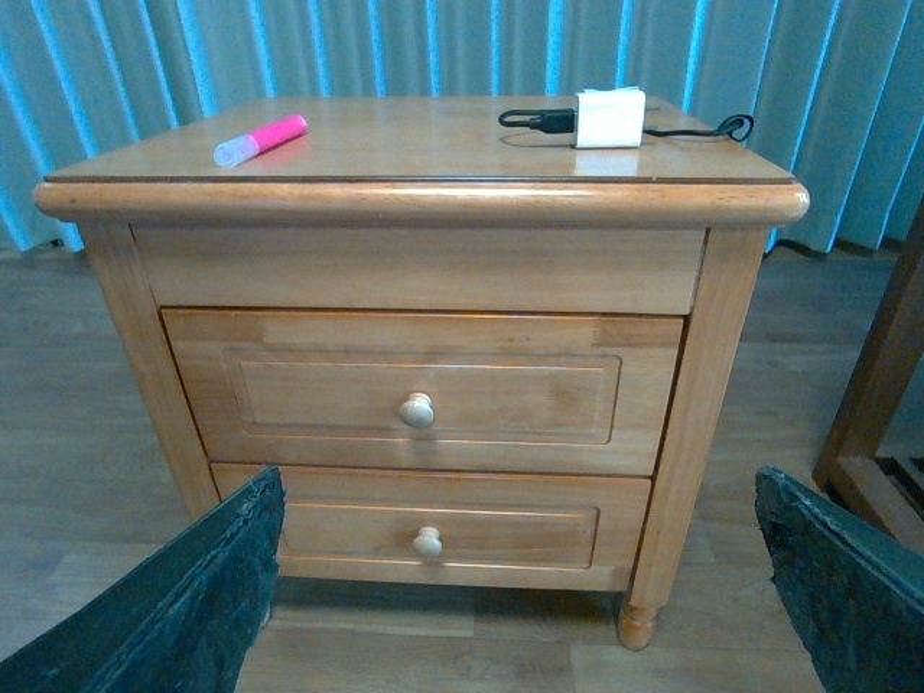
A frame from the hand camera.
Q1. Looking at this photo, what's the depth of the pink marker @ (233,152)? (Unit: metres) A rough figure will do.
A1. 0.37 m

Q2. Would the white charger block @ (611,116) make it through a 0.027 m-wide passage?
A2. no

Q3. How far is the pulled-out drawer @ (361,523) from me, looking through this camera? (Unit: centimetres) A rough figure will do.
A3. 51 cm

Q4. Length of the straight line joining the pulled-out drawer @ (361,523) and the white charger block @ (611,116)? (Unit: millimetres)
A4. 387 mm

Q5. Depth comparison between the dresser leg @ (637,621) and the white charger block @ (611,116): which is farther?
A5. the dresser leg

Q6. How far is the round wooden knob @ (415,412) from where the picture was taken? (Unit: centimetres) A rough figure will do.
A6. 42 cm

